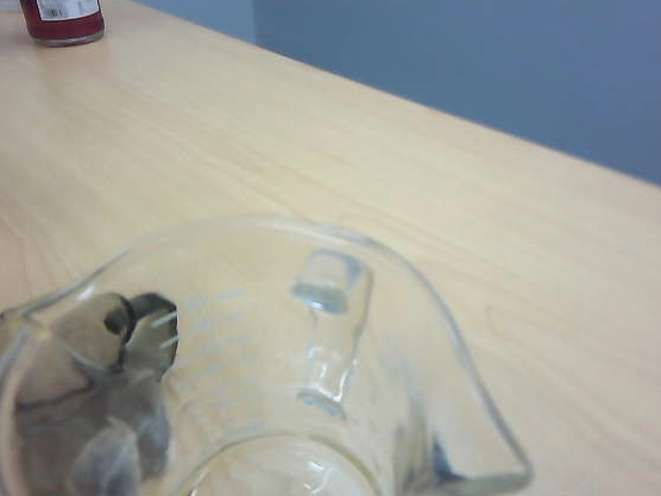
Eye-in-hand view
> How much distance separates the camera from pixel x=624, y=132?
Roughly 136.5 centimetres
> how about pixel x=37, y=306, is it farther than 18 centimetres from the camera
Yes or no?
Yes
> So how far away from us is pixel x=348, y=286 in this picture?
Roughly 30.8 centimetres
